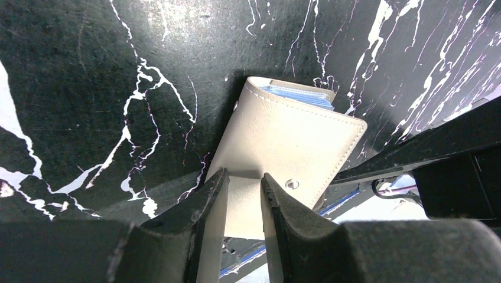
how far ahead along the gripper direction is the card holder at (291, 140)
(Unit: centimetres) 0.8cm
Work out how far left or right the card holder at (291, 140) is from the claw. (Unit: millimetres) 27mm right
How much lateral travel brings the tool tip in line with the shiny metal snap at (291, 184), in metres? 0.030m right
